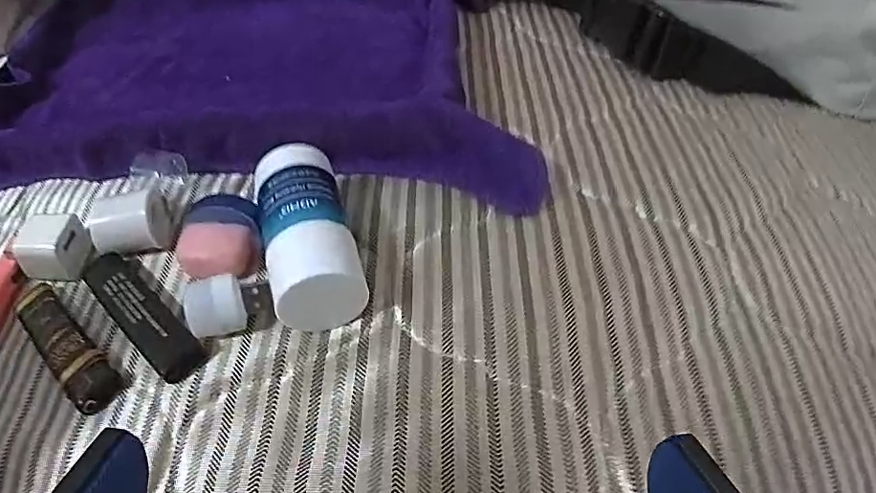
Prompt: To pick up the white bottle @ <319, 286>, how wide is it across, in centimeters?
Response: It measures about 3.3 centimeters.

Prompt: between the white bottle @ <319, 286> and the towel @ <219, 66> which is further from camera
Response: Looks like the towel.

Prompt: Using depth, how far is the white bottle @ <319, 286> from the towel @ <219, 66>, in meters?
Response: That's roughly 0.224 meters.

